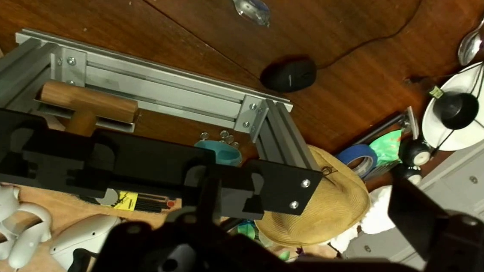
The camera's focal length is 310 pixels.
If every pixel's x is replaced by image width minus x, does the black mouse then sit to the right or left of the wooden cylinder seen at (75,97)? Left
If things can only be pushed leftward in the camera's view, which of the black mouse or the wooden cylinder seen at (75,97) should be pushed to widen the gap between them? The wooden cylinder
